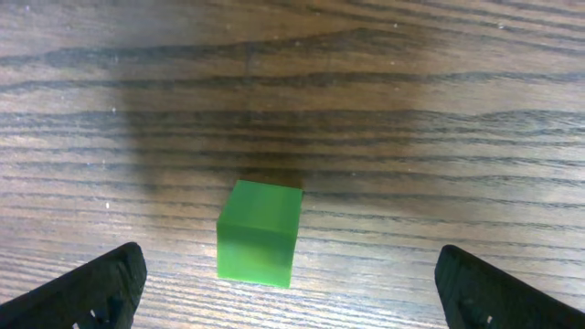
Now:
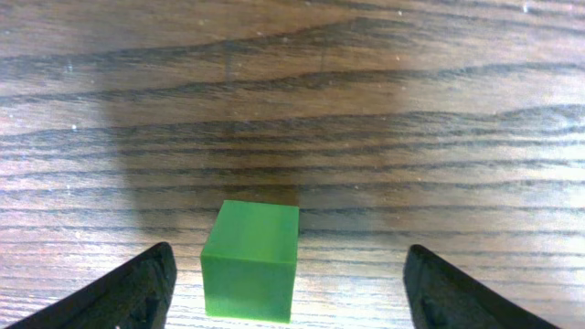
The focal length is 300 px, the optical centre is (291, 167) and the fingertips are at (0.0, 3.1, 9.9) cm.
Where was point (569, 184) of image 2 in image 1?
[540, 180]
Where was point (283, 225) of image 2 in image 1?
[287, 203]
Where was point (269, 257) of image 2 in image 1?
[274, 227]
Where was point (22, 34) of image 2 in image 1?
[79, 30]
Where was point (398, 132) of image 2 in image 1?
[391, 127]
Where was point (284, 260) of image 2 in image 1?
[287, 229]
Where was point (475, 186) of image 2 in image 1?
[458, 179]
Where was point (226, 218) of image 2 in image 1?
[238, 196]
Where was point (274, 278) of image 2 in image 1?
[278, 245]
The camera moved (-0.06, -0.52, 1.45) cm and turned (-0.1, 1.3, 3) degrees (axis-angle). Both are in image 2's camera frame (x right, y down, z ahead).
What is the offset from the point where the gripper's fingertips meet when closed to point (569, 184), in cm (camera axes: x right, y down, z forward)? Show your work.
Match in image 1: (540, 180)
Lens distortion: small
Without the rotation = (540, 180) rotated by (0.1, -1.3, -3) degrees = (529, 167)
Parallax in x = 529 - 569 = -40 px
Pixels from centre = 529 - 291 = 238 px
Depth = (focal length * move right - pixels from centre * move ahead) / parallax = (300 * (-0.06) - 238 * 1.45) / (-40) = (-18 - 345.1) / (-40) = -363.1 / (-40) = 9.1 cm
Right of the camera = (x - centre x) * depth / focal length = (569 - 291) * 9.1 / 300 = 8.4 cm
Down from the camera = (y - centre y) * depth / focal length = (184 - 167) * 9.1 / 300 = 0.5 cm
From the fingertips = (right, down, depth) - fingertips = (8.4, 0.5, 9.1) - (0.0, 3.1, 9.9) = (8.4, -2.6, -0.8) cm
Would the fingertips close on that exact spot? no
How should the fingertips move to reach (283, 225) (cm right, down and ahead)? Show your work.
Match in image 1: (287, 203)
Lens distortion: small
Without the rotation = (287, 203) rotated by (0.1, -1.3, -3) degrees = (282, 203)
Parallax in y = 203 - 225 = -22 px
Pixels from centre = 203 - 167 = 36 px
Depth = (focal length * move down - pixels from centre * move ahead) / parallax = (300 * (-0.52) - 36 * 1.45) / (-22) = (-156 - 52.2) / (-22) = -208.2 / (-22) = 9.5 cm
Right of the camera = (x - centre x) * depth / focal length = (283 - 291) * 9.5 / 300 = -0.3 cm
Down from the camera = (y - centre y) * depth / focal length = (225 - 167) * 9.5 / 300 = 1.8 cm
From the fingertips = (right, down, depth) - fingertips = (-0.3, 1.8, 9.5) - (0.0, 3.1, 9.9) = (-0.3, -1.3, -0.4) cm
Would the fingertips close on that exact spot? maybe
